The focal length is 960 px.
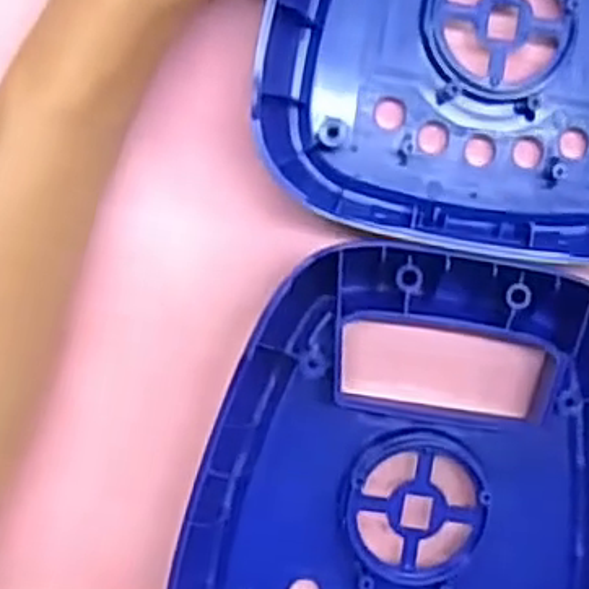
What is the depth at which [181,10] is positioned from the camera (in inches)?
11.94

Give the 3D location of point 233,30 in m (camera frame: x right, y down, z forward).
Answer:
(-0.021, -0.094, 0.339)

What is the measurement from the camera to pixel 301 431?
0.36m

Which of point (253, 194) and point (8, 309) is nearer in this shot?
point (8, 309)

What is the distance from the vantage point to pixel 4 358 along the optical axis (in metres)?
0.31

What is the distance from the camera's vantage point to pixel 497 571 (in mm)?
371

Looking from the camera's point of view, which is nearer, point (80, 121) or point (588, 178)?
point (80, 121)

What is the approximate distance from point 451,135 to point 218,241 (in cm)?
9.4

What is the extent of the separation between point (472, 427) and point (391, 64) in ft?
0.45

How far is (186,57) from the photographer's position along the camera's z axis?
34.0 cm

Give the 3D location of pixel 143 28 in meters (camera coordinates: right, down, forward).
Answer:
(-0.046, -0.082, 0.296)

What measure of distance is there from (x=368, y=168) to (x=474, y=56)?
58 mm

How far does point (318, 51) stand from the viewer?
1.132 ft

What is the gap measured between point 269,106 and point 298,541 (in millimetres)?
160

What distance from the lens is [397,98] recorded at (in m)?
0.34

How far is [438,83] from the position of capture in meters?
0.35

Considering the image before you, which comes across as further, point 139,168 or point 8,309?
point 139,168

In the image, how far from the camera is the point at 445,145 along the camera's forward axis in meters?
0.35

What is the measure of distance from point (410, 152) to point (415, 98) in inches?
0.77

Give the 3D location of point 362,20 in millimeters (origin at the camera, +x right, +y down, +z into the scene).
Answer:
(25, -99, 343)
